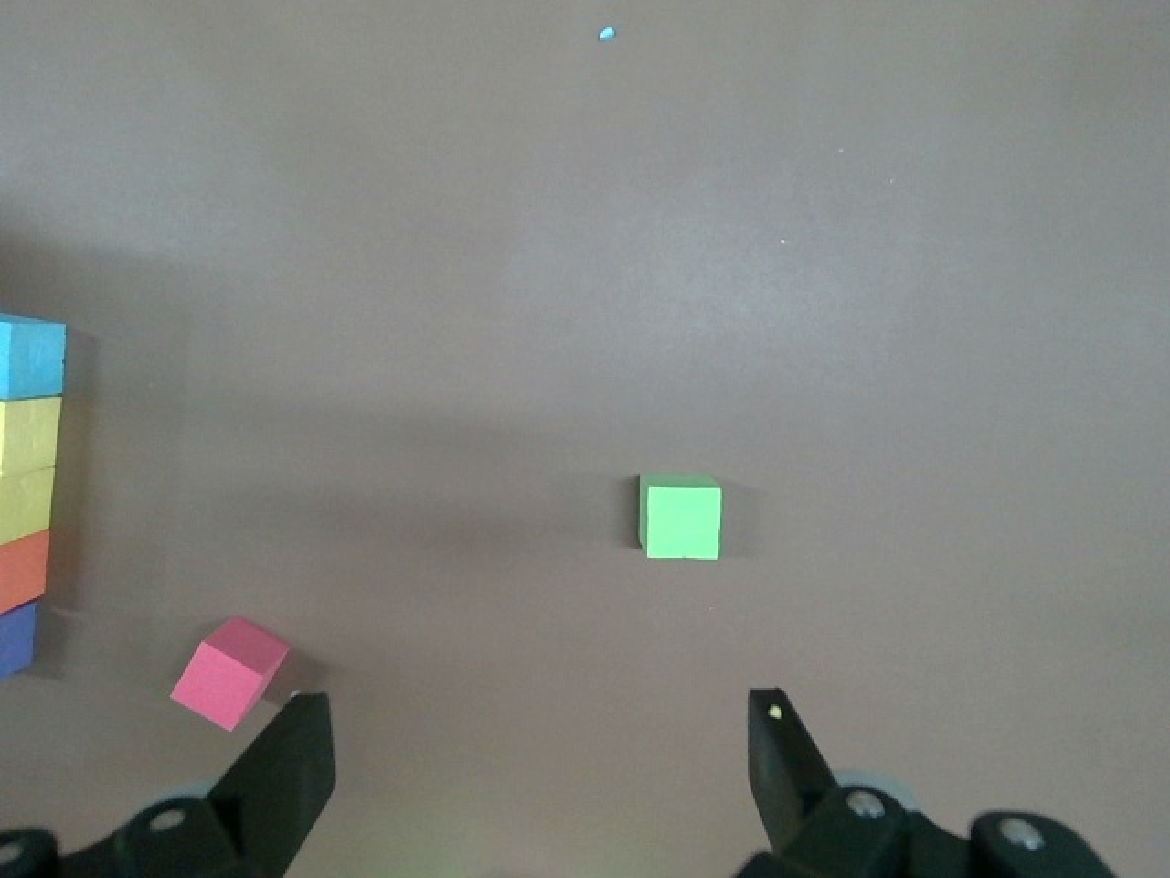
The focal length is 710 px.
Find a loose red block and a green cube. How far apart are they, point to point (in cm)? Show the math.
Loose red block: at (231, 672), depth ≈ 59.2 cm
Green cube: at (680, 516), depth ≈ 56.9 cm
Gap across the image ≈ 39.9 cm
Depth gap = 59.2 - 56.9 = 2.3 cm
Total distance = √(gap across the image² + depth gap²) = √(39.9² + 2.3²) = 40.0 cm
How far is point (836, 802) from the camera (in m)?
0.11
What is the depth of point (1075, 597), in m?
0.64
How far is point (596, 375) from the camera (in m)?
0.61
